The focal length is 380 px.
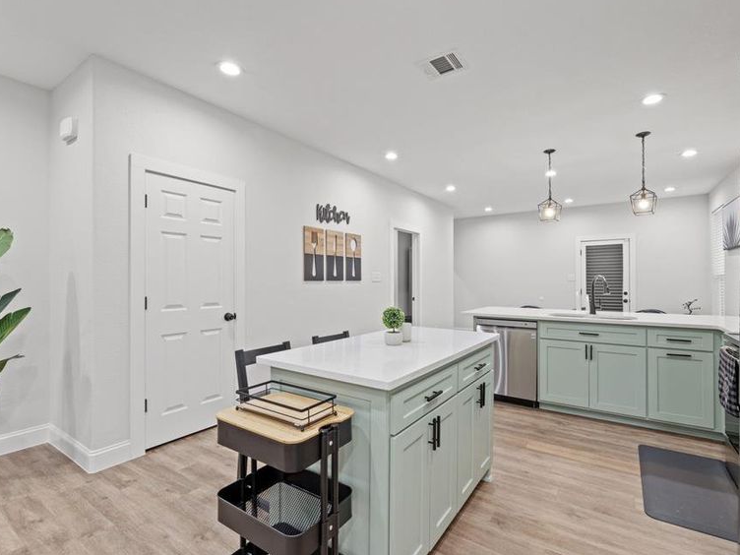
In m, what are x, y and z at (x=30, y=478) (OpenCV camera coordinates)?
(-2.16, 1.29, 2.57)

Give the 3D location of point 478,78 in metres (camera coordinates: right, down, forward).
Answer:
(0.84, -1.52, 2.85)

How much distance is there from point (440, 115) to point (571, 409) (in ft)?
10.4

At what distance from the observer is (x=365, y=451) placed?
4.84 feet

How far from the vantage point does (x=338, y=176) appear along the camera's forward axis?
15.6ft

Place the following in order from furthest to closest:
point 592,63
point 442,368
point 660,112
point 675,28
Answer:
point 660,112 > point 592,63 > point 675,28 > point 442,368

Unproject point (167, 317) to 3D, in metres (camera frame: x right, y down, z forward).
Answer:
(-1.55, 0.31, 3.05)

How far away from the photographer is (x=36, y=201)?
3166 mm

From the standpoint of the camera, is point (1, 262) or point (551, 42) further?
point (1, 262)

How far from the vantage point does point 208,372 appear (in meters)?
3.30

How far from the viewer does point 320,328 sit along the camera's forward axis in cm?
440

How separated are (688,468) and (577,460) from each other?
745 mm

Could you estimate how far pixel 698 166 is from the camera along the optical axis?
15.6 feet

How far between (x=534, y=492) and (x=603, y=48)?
9.57 ft

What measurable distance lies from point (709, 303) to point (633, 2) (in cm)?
623

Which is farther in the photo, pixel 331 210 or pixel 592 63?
pixel 331 210

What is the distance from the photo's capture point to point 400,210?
19.6 feet

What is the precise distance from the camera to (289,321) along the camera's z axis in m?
4.02

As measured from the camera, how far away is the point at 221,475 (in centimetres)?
255

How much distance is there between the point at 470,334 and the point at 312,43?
2.19m

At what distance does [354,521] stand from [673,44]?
3.33 m

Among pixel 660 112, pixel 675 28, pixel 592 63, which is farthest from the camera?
pixel 660 112

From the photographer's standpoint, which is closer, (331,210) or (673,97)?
(673,97)
